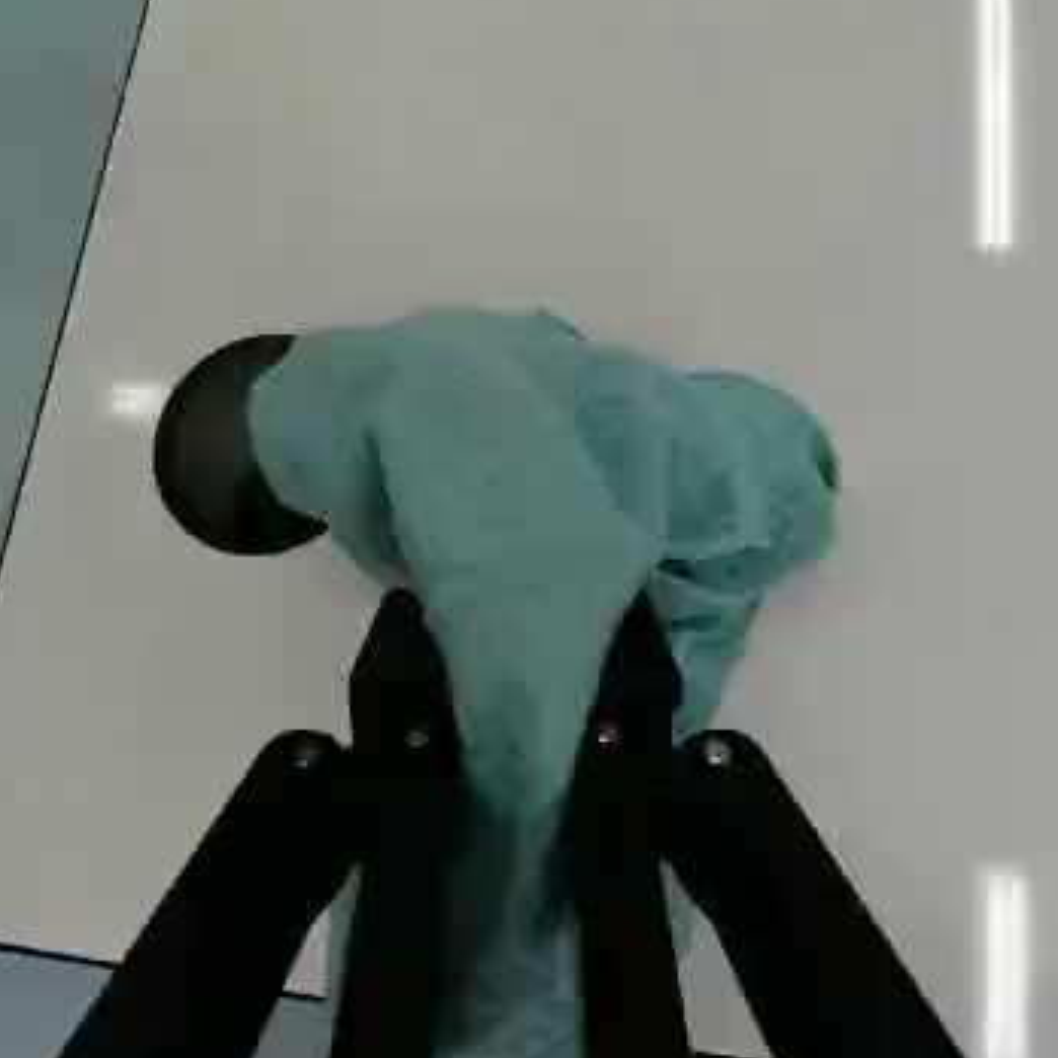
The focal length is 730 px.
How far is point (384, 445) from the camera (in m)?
0.150
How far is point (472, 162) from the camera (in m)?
0.307
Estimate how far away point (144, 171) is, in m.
0.317
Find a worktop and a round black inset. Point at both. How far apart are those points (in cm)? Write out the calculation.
Worktop: pixel (722, 80), depth ≈ 31.2 cm
Round black inset: pixel (220, 451), depth ≈ 27.0 cm
Offset across the image ≈ 25.5 cm
Depth offset = 31.2 - 27.0 = 4.2 cm
Distance = sqrt(offset across the image^2 + depth offset^2) = sqrt(25.5^2 + 4.2^2) = 25.8 cm
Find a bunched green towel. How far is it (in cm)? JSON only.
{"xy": [554, 430], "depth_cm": 15.1}
